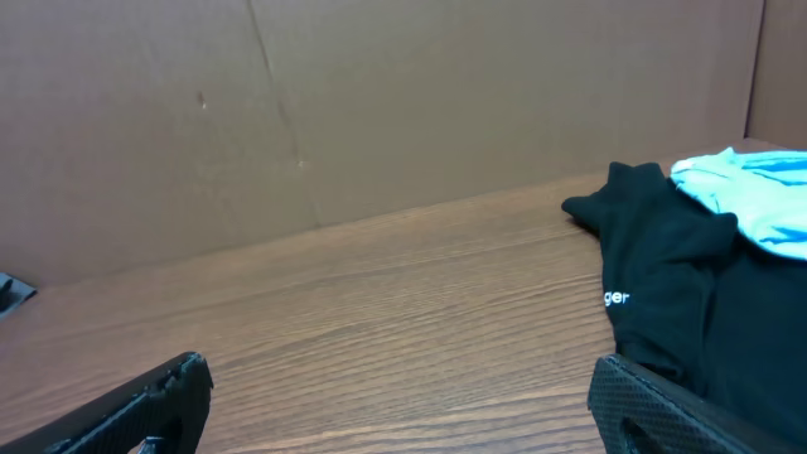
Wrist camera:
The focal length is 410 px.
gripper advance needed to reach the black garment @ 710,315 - 7.2 in
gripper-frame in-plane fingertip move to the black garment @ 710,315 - Right by 9.3 in / down by 4.7 in
